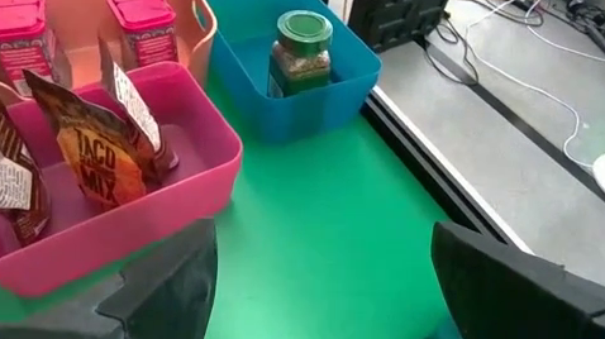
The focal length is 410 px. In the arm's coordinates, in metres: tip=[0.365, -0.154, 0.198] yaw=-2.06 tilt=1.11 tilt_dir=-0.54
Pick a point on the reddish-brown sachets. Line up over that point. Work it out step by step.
Reddish-brown sachets: at (89, 163)
Spot straight below the gripper: below the image
Offset right in the image ≈ -0.135 m
Offset up in the image ≈ 0.129 m
Image right, in the arm's axes = (cos(yaw), sin(yaw)) = (cos(-2.06), sin(-2.06)) = (-0.470, -0.883)
Image up, in the arm's axes = (-sin(yaw), cos(yaw)) = (0.883, -0.470)
Move = offset right × image right + offset up × image up = -0.135 × (-0.470, -0.883) + 0.129 × (0.883, -0.470) = (0.177, 0.059) m
New position = tip + move = (0.365, -0.154) + (0.177, 0.059) = (0.542, -0.095) m
Length of the move = √(0.177² + 0.059²) = 0.187 m
Lined up to begin with (within 0.02 m)? 0.187 ≥ 0.02, so no
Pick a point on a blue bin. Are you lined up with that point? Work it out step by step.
Blue bin: at (310, 92)
Spot straight below the gripper: below the image
Offset right in the image ≈ 0.019 m
Offset up in the image ≈ 0.222 m
Image right, in the arm's axes = (cos(yaw), sin(yaw)) = (cos(-2.06), sin(-2.06)) = (-0.470, -0.883)
Image up, in the arm's axes = (-sin(yaw), cos(yaw)) = (0.883, -0.470)
Move = offset right × image right + offset up × image up = 0.019 × (-0.470, -0.883) + 0.222 × (0.883, -0.470) = (0.187, -0.121) m
New position = tip + move = (0.365, -0.154) + (0.187, -0.121) = (0.552, -0.275) m
Length of the move = √(0.187² + (-0.121)²) = 0.223 m
Lined up (within 0.02 m)? 0.223 ≥ 0.02, so no
